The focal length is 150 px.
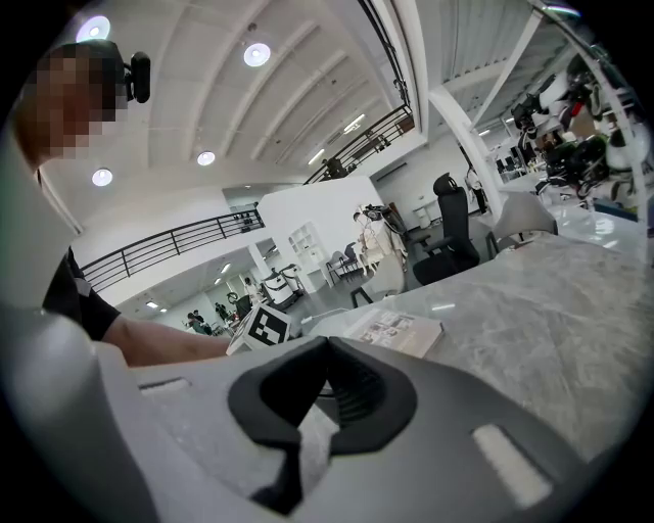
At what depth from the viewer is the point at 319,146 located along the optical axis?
7365 mm

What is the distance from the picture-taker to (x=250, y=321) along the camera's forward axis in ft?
0.623

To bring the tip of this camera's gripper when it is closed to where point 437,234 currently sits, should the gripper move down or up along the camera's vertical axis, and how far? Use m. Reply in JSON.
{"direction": "up", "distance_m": 0.789}

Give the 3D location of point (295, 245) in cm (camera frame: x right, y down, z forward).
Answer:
(-105.7, -49.9, 514.3)

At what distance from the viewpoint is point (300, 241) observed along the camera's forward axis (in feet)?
16.252

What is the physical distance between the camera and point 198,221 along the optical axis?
4.238 m

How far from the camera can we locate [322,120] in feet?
18.449

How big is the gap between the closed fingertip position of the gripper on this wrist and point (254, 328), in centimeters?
12.7

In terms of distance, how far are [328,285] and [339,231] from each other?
1706 millimetres

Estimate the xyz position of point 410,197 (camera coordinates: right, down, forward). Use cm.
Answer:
(310.4, -234.2, 510.7)

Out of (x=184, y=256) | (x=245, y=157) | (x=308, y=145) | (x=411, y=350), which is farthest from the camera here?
(x=308, y=145)

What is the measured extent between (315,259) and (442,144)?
5.946 metres

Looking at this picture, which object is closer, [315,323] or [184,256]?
[315,323]

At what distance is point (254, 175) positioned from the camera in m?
6.138

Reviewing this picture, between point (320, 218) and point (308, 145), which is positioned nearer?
point (320, 218)

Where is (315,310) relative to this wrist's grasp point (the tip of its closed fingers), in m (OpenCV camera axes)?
(-0.254, 1.053, 3.217)

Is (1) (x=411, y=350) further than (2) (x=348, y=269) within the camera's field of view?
No

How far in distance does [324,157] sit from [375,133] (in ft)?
14.111

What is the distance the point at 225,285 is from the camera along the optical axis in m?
7.285

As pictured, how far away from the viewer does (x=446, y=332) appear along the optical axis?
0.325 metres

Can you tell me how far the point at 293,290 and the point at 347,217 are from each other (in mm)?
3017

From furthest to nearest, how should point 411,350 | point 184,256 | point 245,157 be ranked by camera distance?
point 245,157 > point 184,256 > point 411,350

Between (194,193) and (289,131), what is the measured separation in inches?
186.14

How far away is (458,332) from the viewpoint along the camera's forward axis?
0.300 meters

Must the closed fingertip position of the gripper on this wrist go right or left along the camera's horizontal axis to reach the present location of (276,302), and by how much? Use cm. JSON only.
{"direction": "left", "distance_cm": 158.2}

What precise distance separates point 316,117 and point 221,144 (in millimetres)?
4130

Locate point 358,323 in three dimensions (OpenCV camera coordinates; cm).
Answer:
(11.6, 23.6, 54.5)
